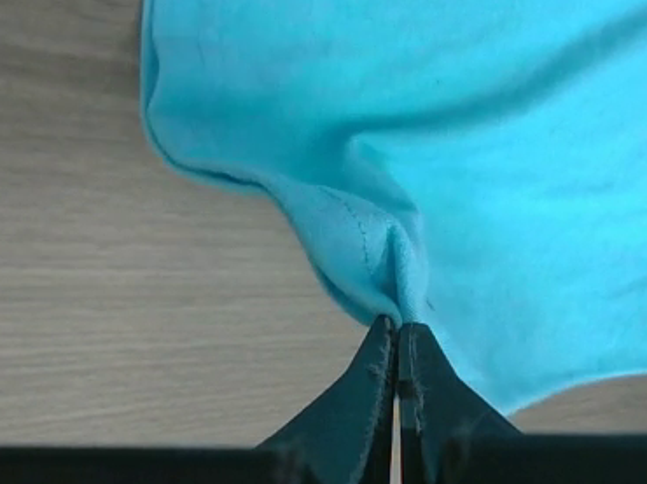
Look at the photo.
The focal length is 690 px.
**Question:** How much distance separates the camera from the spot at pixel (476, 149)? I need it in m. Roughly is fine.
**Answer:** around 0.24 m

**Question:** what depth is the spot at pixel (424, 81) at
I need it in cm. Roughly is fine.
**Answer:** around 22 cm

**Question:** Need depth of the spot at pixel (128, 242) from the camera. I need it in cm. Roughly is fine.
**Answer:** around 21 cm

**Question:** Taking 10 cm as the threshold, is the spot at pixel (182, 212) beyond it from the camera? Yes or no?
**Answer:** yes

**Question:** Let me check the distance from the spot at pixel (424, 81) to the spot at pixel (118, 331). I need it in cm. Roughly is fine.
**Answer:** around 12 cm

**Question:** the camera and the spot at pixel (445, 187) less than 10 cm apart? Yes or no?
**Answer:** no

